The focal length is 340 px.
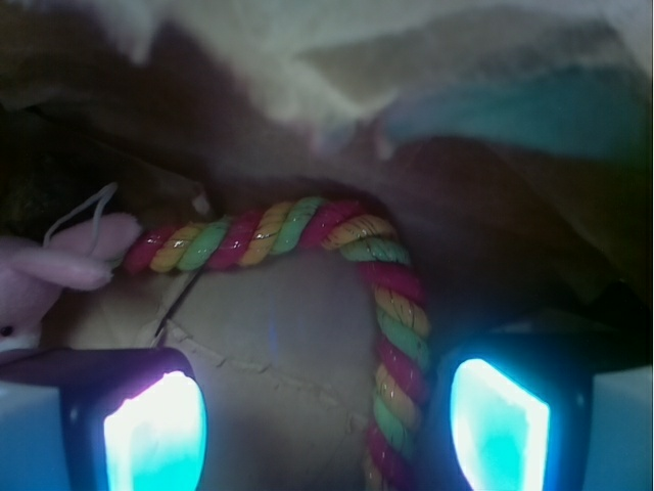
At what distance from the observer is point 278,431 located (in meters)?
0.130

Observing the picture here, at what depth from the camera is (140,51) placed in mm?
104

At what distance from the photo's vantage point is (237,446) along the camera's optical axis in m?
0.128

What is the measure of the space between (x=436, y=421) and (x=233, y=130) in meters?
0.134

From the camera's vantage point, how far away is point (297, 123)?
0.116 m

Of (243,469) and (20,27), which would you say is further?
(243,469)

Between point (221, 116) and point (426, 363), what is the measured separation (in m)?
0.116

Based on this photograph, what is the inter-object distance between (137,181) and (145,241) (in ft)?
0.110

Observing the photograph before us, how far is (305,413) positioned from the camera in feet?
0.429

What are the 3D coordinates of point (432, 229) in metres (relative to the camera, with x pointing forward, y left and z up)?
(0.129, -0.047, 0.008)

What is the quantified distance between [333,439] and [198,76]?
5.57 inches

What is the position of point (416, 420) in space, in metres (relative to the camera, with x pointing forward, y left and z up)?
(0.114, -0.037, -0.059)

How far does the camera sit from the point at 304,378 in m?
0.133

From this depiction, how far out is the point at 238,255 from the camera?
4.89 inches

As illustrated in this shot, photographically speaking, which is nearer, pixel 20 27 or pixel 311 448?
pixel 20 27

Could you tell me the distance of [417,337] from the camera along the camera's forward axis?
0.115m

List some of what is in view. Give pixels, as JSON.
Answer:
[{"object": "rope", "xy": [308, 227]}]
